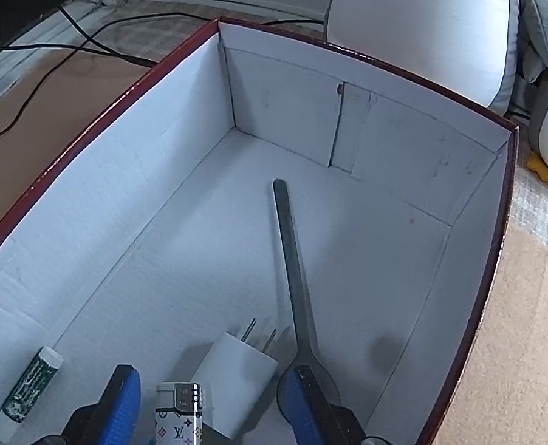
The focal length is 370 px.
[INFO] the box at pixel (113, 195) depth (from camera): 20 cm
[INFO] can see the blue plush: no
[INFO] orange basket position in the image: not in this picture
